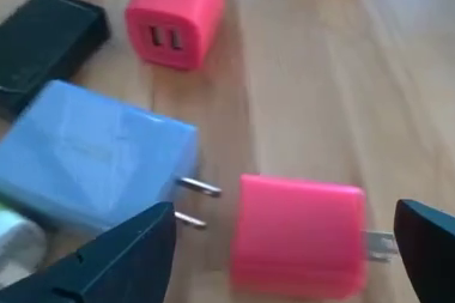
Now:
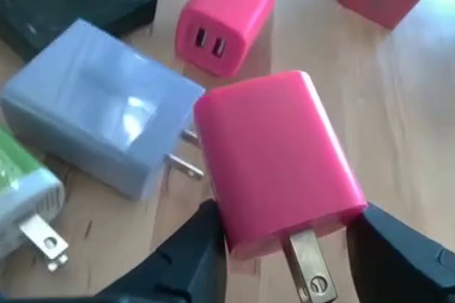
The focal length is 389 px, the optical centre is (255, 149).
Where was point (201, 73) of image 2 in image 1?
[168, 70]
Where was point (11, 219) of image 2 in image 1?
out of view
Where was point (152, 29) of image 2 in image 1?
[114, 40]
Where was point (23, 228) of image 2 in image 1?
out of view
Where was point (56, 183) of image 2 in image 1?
[23, 222]
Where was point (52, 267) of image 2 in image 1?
out of view
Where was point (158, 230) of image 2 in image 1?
hidden
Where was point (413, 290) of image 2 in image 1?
on the gripper
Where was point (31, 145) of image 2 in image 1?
hidden
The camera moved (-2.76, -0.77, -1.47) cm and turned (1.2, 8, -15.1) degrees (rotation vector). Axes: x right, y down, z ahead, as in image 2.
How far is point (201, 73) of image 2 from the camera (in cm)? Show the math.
Same point in image 1: (168, 70)
Lens distortion: small
Corrected for the turn = (168, 70) rotated by (-1.2, -8, 15.1) degrees = (134, 48)
Parallax in x = 134 - 201 = -67 px
Pixels from centre = 134 - 255 = -121 px
Depth = (focal length * move right - pixels from centre * move ahead) / parallax = (389 * (-2.76) - (-121) * (-1.47)) / (-67) = (-1073.64 - 177.87) / (-67) = -1251.51 / (-67) = 18.7 cm
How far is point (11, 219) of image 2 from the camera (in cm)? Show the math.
Same point in image 1: out of view, so can't triangulate
Estimated depth ≈ 10.9 cm
